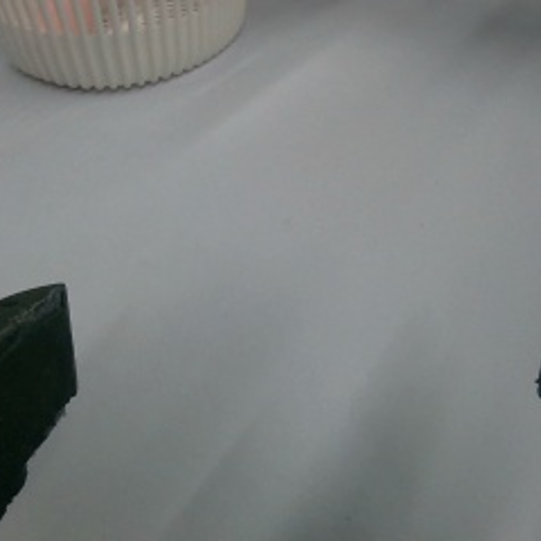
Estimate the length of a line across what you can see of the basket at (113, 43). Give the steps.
Real span ≈ 12.0 cm
Opposite edges: (1, 45), (228, 45)
Apparent span = 228 - 1 = 227 px
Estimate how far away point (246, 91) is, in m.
0.259
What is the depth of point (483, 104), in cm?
25.9
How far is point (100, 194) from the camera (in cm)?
20.4
